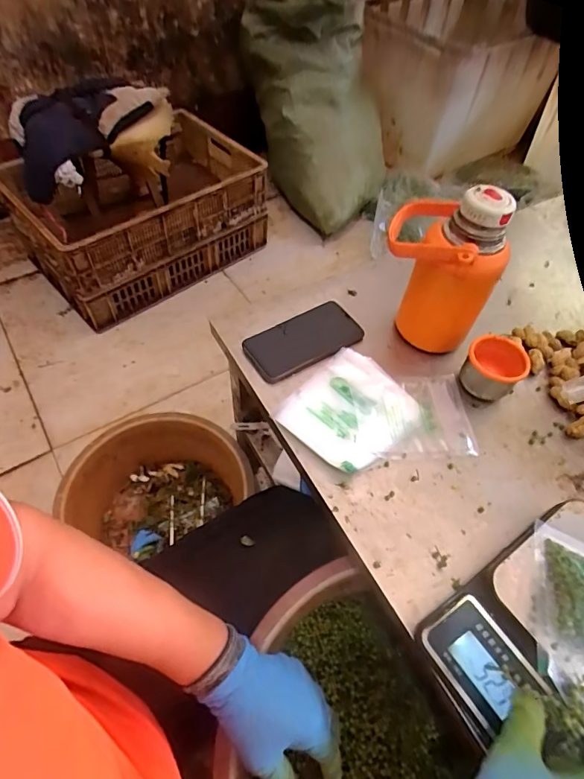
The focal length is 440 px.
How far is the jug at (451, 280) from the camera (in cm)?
54.2
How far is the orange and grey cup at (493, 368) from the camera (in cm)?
55.0
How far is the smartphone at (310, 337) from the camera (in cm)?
58.3
